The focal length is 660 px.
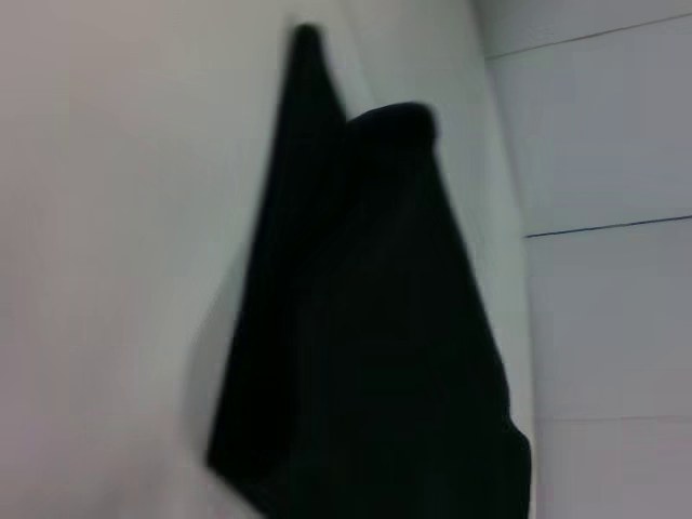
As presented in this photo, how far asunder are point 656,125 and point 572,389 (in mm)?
448

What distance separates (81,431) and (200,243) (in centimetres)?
7.4

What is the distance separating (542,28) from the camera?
3.354 ft

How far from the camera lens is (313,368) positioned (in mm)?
274

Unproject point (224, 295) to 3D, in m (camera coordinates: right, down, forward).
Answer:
(-0.038, 0.011, 0.220)

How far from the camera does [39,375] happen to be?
14.3cm

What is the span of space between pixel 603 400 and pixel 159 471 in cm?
99.0

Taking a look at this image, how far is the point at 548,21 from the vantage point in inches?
39.89

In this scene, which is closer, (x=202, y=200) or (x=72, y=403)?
(x=72, y=403)

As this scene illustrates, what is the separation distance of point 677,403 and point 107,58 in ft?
3.387

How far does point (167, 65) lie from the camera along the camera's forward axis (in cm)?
20.5

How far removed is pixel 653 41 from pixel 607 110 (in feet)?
0.403

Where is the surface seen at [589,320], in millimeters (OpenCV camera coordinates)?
(425, 97, 1123)

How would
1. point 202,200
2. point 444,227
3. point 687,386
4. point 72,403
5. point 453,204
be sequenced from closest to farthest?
point 72,403 → point 202,200 → point 444,227 → point 453,204 → point 687,386

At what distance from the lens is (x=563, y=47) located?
1.030 m

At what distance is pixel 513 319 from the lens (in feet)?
3.179

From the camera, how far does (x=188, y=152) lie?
0.688ft

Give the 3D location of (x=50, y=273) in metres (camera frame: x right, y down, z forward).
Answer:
(-0.065, 0.002, 0.150)

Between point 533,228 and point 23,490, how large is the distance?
46.96 inches

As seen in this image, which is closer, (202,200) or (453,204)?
(202,200)

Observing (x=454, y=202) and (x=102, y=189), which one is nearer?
(x=102, y=189)

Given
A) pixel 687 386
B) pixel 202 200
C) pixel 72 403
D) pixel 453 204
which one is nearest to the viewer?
pixel 72 403

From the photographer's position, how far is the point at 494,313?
80.5 cm
